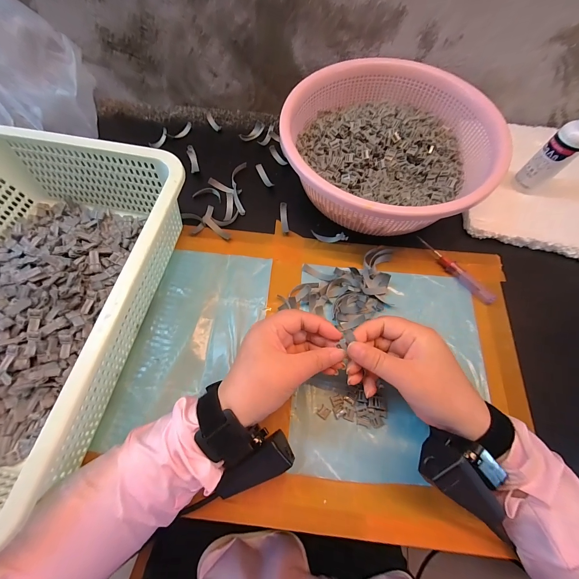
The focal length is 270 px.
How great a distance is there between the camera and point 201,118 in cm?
49.0

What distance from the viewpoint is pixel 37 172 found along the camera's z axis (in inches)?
14.40

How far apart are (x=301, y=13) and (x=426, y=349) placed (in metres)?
0.457

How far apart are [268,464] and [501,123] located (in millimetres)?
468

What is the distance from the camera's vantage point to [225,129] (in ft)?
1.566

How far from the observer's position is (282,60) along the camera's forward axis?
1.393 feet

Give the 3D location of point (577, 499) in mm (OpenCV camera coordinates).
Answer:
(225, 164, 215)

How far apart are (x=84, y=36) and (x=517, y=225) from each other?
708 mm

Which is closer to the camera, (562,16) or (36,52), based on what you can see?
(562,16)

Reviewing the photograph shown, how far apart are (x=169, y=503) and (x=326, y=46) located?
578 mm

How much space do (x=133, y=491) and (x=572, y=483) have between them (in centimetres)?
34.6

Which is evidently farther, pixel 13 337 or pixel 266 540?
pixel 266 540

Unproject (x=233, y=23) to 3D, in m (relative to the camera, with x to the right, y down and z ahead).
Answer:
(-0.079, -0.377, 0.390)

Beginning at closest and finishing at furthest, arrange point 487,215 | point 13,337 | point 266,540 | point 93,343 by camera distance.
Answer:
1. point 93,343
2. point 13,337
3. point 266,540
4. point 487,215

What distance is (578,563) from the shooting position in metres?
0.207

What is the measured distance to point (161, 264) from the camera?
336 mm

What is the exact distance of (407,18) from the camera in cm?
36.6

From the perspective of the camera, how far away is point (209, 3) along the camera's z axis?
37.3 cm

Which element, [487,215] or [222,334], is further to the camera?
[487,215]

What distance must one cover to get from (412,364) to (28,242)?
0.442 m

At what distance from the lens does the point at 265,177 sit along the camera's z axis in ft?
1.409

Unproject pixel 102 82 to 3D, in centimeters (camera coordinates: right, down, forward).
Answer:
(-33.2, -36.7, 48.8)

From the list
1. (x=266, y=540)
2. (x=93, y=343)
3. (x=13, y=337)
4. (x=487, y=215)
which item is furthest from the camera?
(x=487, y=215)
